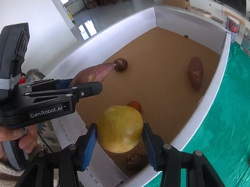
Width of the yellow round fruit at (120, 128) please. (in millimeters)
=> 45 mm or so.
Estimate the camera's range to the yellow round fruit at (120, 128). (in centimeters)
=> Maybe 9.3 cm.
